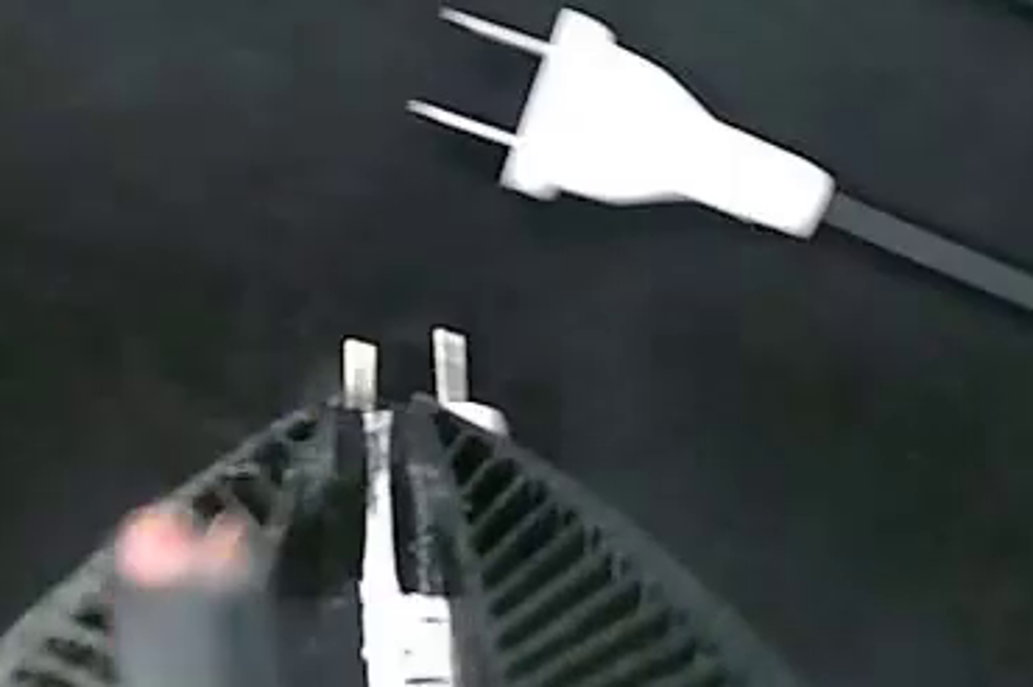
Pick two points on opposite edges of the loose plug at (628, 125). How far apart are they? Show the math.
Actual size ≈ 2.0 cm
Edges: (581, 197), (664, 71)
Apparent size = √((664 - 581)² + (197 - 71)²) = 151 px
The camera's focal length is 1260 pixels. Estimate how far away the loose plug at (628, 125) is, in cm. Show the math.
Depth = focal length · actual size / apparent size = 1260 · 2.0 / 151 = 16.7 cm
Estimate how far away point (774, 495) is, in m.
0.17
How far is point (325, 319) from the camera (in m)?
0.17
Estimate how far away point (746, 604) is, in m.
0.17
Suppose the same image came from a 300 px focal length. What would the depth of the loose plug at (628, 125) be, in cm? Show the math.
Depth = focal length · actual size / apparent size = 300 · 2.0 / 151 = 4.0 cm
